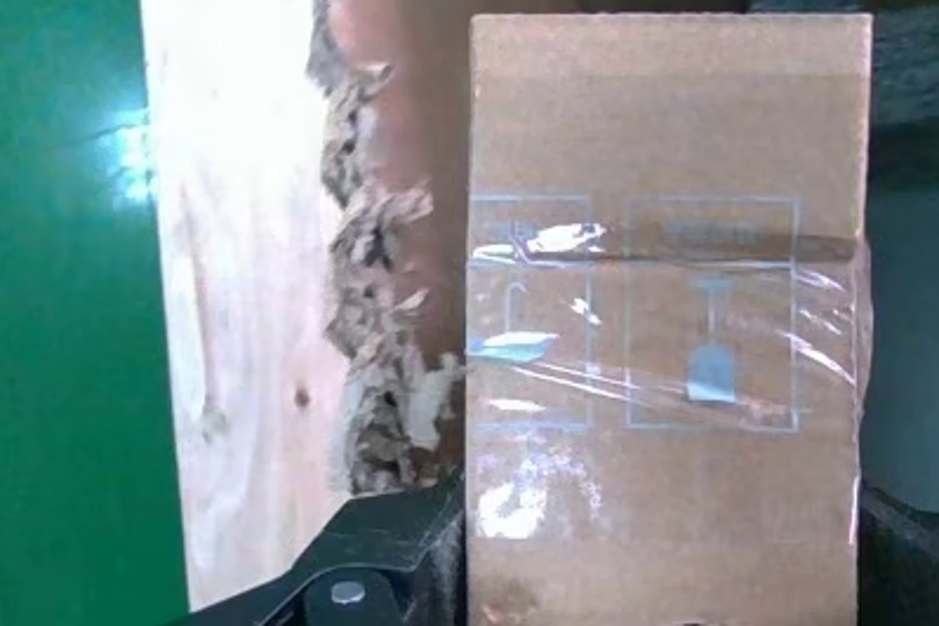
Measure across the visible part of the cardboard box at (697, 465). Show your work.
True size ≈ 5.3 cm
Opposite edges: (469, 465), (855, 465)
Apparent size = 855 − 469 = 386 px
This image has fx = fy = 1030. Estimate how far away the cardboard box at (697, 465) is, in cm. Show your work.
Distance from the camera = focal length × true size ÷ apparent size = 1030 × 5.3 ÷ 386 = 14.1 cm
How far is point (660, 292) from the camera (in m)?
0.141
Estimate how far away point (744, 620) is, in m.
0.141
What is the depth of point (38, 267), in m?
0.476
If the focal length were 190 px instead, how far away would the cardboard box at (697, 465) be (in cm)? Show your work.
Distance from the camera = focal length × true size ÷ apparent size = 190 × 5.3 ÷ 386 = 2.6 cm
